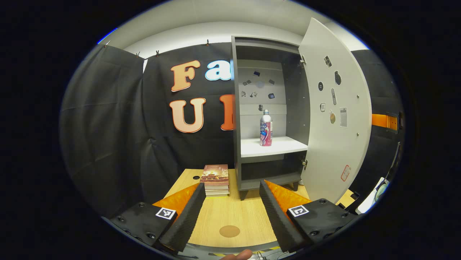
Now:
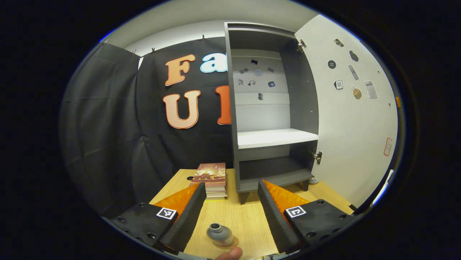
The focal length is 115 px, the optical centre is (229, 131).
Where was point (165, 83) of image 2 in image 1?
[172, 89]
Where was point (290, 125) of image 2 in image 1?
[285, 133]
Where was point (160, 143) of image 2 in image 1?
[167, 145]
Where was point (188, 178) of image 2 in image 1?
[194, 177]
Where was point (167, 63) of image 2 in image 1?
[172, 68]
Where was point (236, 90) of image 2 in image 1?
[240, 102]
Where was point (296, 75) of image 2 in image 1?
[295, 89]
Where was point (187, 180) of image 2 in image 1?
[193, 179]
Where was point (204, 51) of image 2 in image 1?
[208, 57]
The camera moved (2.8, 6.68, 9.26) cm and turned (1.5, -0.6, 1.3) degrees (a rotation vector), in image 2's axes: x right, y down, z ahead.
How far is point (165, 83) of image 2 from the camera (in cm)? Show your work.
Match in image 1: (172, 89)
Lens distortion: too large to triangulate
Depth ≈ 77.8 cm
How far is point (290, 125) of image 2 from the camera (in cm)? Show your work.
Match in image 1: (285, 133)
Lens distortion: too large to triangulate
Depth ≈ 65.2 cm
